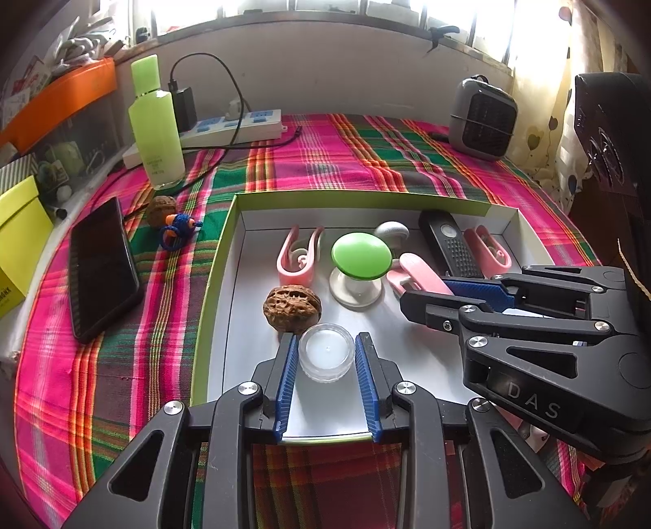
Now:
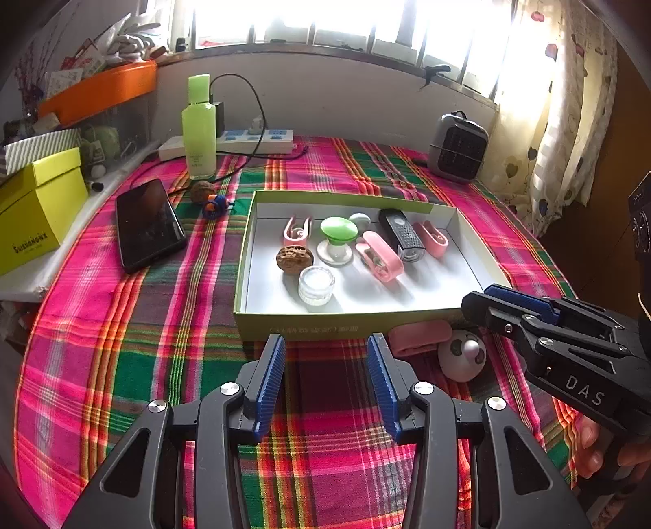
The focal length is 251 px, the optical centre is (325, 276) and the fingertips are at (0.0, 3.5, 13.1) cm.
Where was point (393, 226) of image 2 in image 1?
[440, 239]
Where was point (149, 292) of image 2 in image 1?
[107, 374]
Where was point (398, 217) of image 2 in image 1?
[446, 225]
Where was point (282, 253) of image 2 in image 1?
[270, 303]
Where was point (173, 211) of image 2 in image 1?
[127, 245]
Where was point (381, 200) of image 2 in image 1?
[414, 198]
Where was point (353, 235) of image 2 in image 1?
[384, 269]
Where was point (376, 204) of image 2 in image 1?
[413, 205]
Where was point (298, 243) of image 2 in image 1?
[297, 283]
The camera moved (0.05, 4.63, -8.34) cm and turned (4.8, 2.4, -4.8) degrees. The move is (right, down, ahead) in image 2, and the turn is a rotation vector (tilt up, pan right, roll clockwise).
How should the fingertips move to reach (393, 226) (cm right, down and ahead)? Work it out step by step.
Same point in image 1: (440, 239)
Lens distortion: small
Without the rotation = (440, 239) rotated by (-4.8, -2.4, 4.8) degrees = (428, 270)
Disparity in y = 270 - 226 = 44 px
Pixels from centre = 270 - 276 = -6 px
Depth = (focal length * move down - pixels from centre * move ahead) / disparity = (251 * 4.63 - (-6) * (-8.34)) / 44 = (1162.13 - 50.04) / 44 = 1112.09 / 44 = 25.3 cm
Right of the camera ≈ 7.1 cm
Down from the camera ≈ -5.3 cm
Offset = (right, down, depth) - fingertips = (7.1, -5.3, 25.3) - (0.0, 3.5, 13.1) = (7.1, -8.8, 12.2) cm
Would closing now pinch that exact spot? no
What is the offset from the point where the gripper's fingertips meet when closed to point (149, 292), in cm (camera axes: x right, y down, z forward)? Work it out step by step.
Same point in image 1: (107, 374)
Lens distortion: too large to triangulate
Estimated depth ≈ 18.0 cm
Right of the camera ≈ -15.3 cm
Down from the camera ≈ 1.4 cm
Offset = (right, down, depth) - fingertips = (-15.3, 1.4, 18.0) - (0.0, 3.5, 13.1) = (-15.3, -2.1, 4.9) cm
Would closing now pinch that exact spot? no
